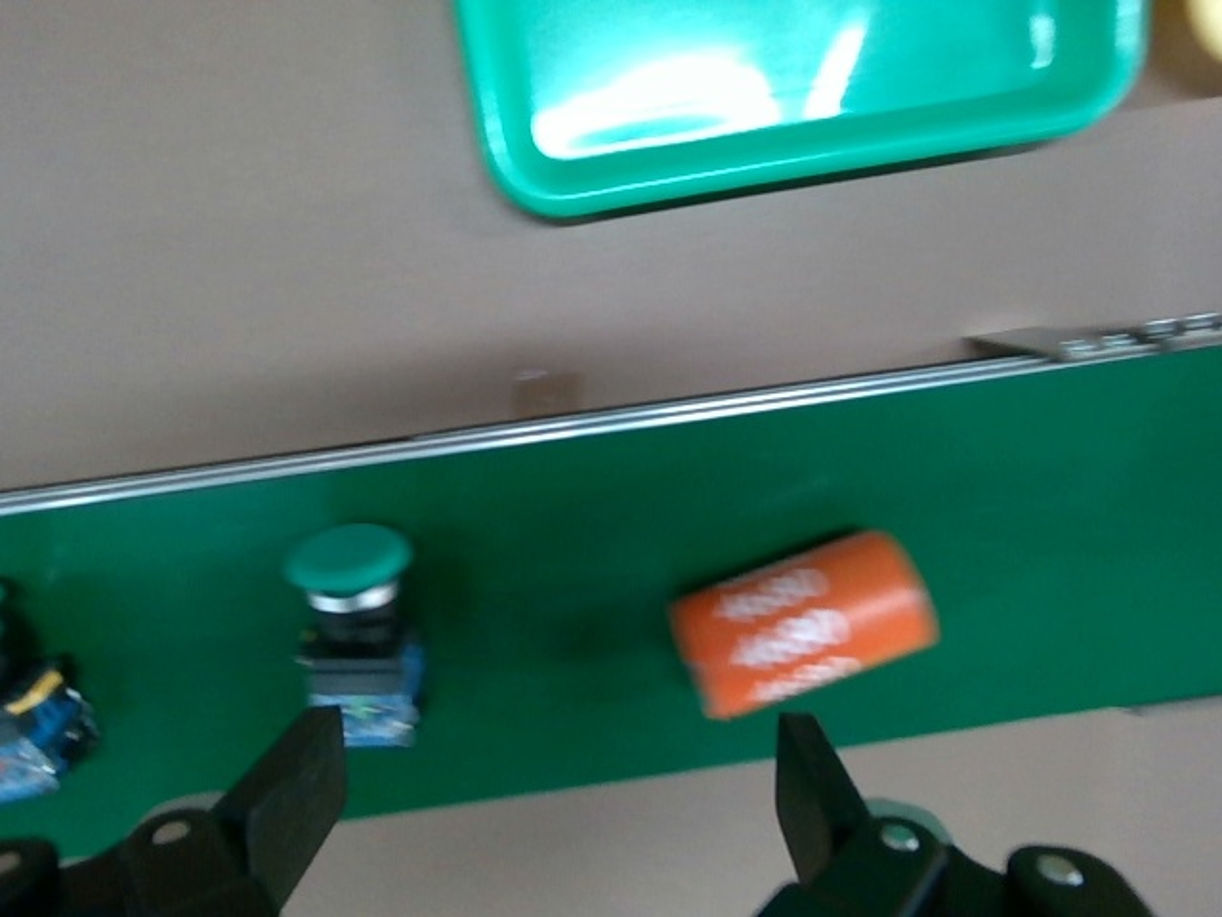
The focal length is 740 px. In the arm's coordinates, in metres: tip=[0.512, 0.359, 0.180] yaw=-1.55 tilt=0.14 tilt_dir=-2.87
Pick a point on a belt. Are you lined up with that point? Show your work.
Belt: at (573, 554)
Spot straight below the gripper: (572, 545)
Offset right in the picture ≈ 0.000 m
Offset up in the picture ≈ -0.004 m
Picture right, in the arm's axes = (cos(yaw), sin(yaw)) = (cos(-1.55), sin(-1.55)) = (0.021, -1.000)
Picture up, in the arm's axes = (-sin(yaw), cos(yaw)) = (1.000, 0.021)
Move = offset right × picture right + offset up × picture up = 0.000 × (0.021, -1.000) + (-0.004) × (1.000, 0.021) = (-0.004, 0.000) m
Target = tip + move = (0.512, 0.359) + (-0.004, 0.000) = (0.508, 0.359) m
Length of the move = √((-0.004)² + 0.000²) = 0.004 m
Lined up (within 0.02 m)? 0.004 < 0.02, so yes
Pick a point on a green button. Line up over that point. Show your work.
Green button: at (352, 612)
Spot straight below the gripper: (572, 545)
Offset right in the picture ≈ -0.077 m
Offset up in the picture ≈ -0.015 m
Picture right, in the arm's axes = (cos(yaw), sin(yaw)) = (cos(-1.55), sin(-1.55)) = (0.021, -1.000)
Picture up, in the arm's axes = (-sin(yaw), cos(yaw)) = (1.000, 0.021)
Move = offset right × picture right + offset up × picture up = -0.077 × (0.021, -1.000) + (-0.015) × (1.000, 0.021) = (-0.017, 0.077) m
Target = tip + move = (0.512, 0.359) + (-0.017, 0.077) = (0.495, 0.436) m
Length of the move = √((-0.017)² + 0.077²) = 0.079 m
Lined up already (within 0.02 m)? 0.079 ≥ 0.02, so no
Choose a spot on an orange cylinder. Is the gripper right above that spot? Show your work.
Orange cylinder: at (804, 619)
Spot straight below the gripper: (572, 545)
Offset right in the picture ≈ 0.082 m
Offset up in the picture ≈ -0.022 m
Picture right, in the arm's axes = (cos(yaw), sin(yaw)) = (cos(-1.55), sin(-1.55)) = (0.021, -1.000)
Picture up, in the arm's axes = (-sin(yaw), cos(yaw)) = (1.000, 0.021)
Move = offset right × picture right + offset up × picture up = 0.082 × (0.021, -1.000) + (-0.022) × (1.000, 0.021) = (-0.020, -0.082) m
Target = tip + move = (0.512, 0.359) + (-0.020, -0.082) = (0.492, 0.277) m
Length of the move = √((-0.020)² + (-0.082)²) = 0.084 m
Lined up (within 0.02 m)? 0.084 ≥ 0.02, so no
